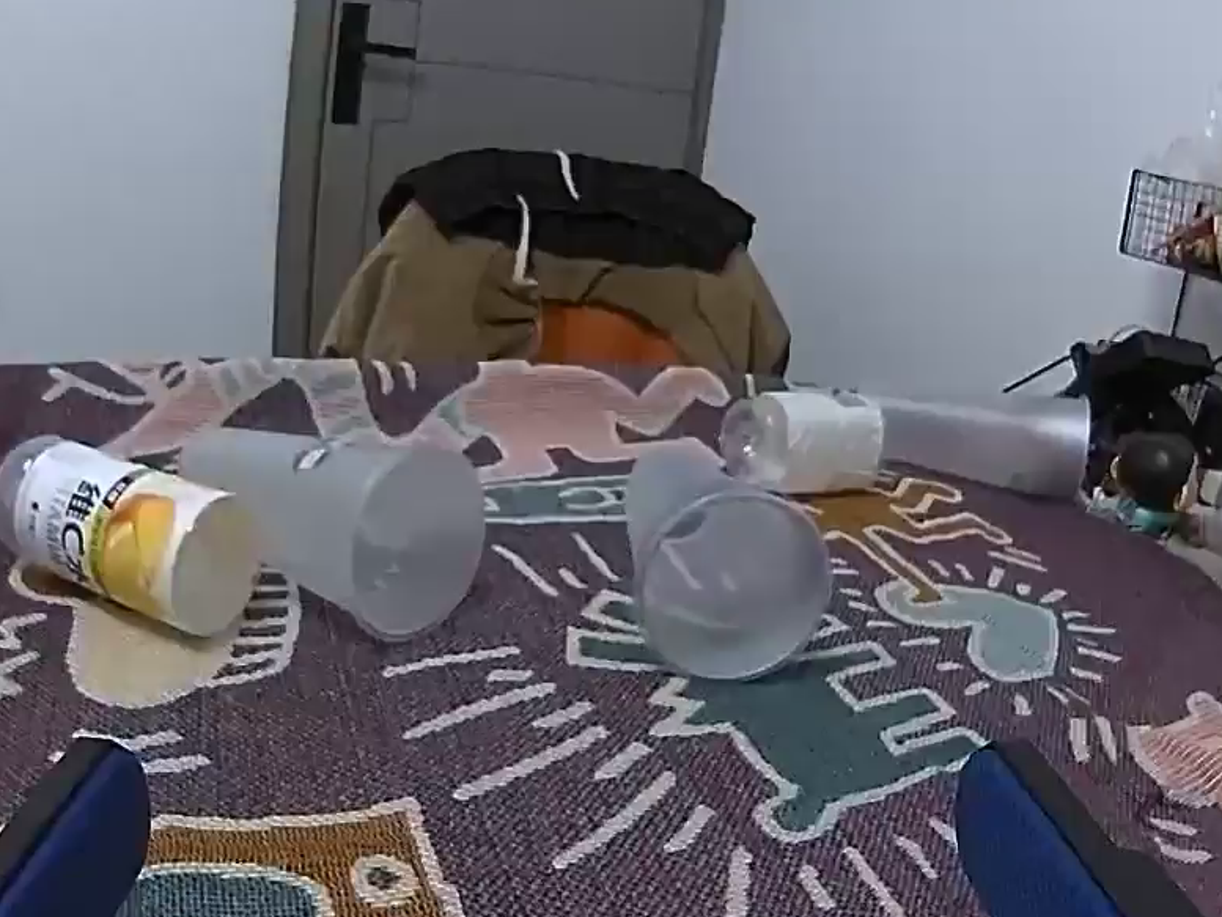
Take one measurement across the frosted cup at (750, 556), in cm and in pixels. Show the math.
True span ≈ 8.3 cm
Edge pixels: (632, 566), (822, 550)
Apparent span = sqrt((822 - 632)^2 + (566 - 550)^2) = 191 px
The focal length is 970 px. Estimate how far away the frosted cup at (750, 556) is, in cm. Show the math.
Depth = focal length * true span / apparent span = 970 * 8.3 / 191 = 42.2 cm
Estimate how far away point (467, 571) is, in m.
0.438
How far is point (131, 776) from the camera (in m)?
0.095
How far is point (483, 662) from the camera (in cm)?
40.7
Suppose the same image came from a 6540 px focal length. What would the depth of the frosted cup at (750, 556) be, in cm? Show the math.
Depth = focal length * true span / apparent span = 6540 * 8.3 / 191 = 284.2 cm
